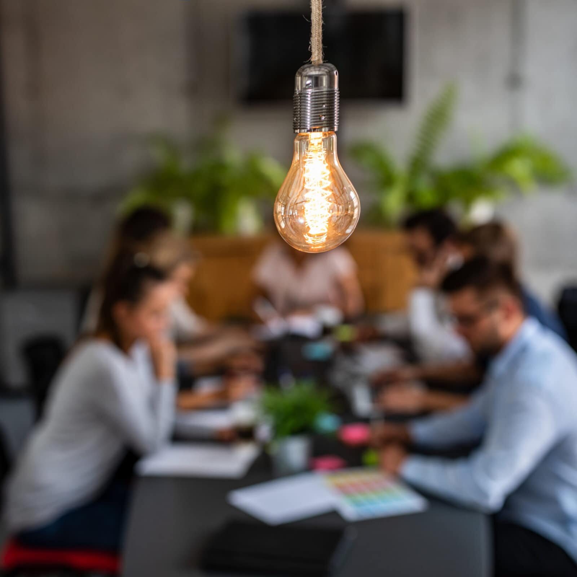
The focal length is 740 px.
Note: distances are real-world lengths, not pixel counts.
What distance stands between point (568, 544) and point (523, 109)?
489 centimetres

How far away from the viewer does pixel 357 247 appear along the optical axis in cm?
590

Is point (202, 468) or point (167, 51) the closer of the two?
point (202, 468)

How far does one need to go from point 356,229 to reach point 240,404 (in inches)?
126

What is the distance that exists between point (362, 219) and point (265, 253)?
105 cm

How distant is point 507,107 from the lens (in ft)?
20.9

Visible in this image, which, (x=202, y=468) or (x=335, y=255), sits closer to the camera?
(x=202, y=468)

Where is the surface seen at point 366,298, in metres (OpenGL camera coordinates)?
(0.64, -0.08, -6.06)

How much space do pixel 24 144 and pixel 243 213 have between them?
2.13 metres

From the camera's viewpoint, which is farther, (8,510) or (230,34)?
(230,34)

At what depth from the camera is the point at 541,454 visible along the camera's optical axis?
223cm

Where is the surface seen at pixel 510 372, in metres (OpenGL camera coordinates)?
(0.70, -0.27, -2.34)

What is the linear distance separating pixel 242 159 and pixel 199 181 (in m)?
0.67

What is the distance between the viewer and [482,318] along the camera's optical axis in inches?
95.7

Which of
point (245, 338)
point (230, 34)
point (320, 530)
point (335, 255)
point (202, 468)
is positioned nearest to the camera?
point (320, 530)

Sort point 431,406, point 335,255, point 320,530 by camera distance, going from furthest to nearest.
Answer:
1. point 335,255
2. point 431,406
3. point 320,530

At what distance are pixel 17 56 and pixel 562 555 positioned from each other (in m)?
5.95

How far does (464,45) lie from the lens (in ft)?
20.7

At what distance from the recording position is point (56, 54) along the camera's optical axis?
639cm

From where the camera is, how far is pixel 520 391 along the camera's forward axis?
2195mm

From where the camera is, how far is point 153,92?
6473 millimetres

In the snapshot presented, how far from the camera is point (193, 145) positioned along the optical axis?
6555 mm

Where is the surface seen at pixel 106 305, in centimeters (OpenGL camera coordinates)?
(-68, -6, -277)
